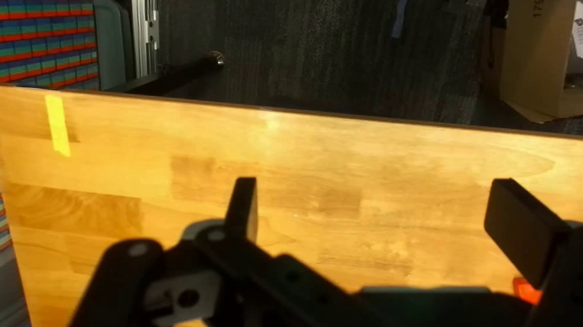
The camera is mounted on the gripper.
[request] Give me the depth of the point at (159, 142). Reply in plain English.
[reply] The depth is 59.9 centimetres.
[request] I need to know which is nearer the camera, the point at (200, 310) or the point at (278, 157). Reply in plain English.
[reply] I'd say the point at (200, 310).
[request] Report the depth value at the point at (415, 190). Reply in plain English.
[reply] Roughly 56.0 centimetres from the viewpoint.
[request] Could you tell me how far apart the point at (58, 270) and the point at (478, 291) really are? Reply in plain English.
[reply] The distance is about 76.7 centimetres.
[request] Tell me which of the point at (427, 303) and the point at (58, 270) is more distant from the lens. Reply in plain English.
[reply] The point at (58, 270).
